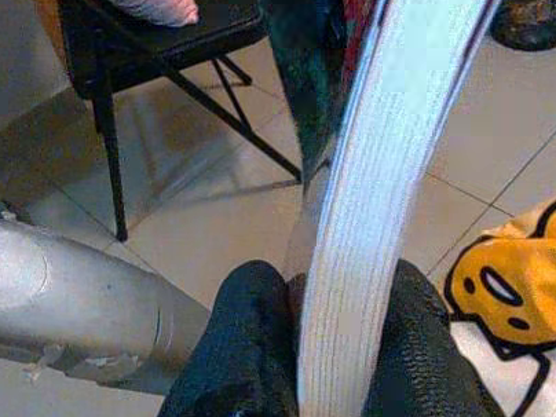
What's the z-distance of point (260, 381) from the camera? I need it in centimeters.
Point (260, 381) has a depth from the camera of 5.9 cm.

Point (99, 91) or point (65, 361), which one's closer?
Of point (65, 361) and point (99, 91), the lower depth value goes to point (65, 361).

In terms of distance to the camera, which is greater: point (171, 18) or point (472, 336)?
Comparing point (472, 336) and point (171, 18), the more distant object is point (171, 18).

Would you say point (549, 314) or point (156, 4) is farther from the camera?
Of point (549, 314) and point (156, 4), the one with the larger depth is point (156, 4).

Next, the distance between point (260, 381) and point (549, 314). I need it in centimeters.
Going straight from point (260, 381) to point (549, 314) covers 32.0 cm.

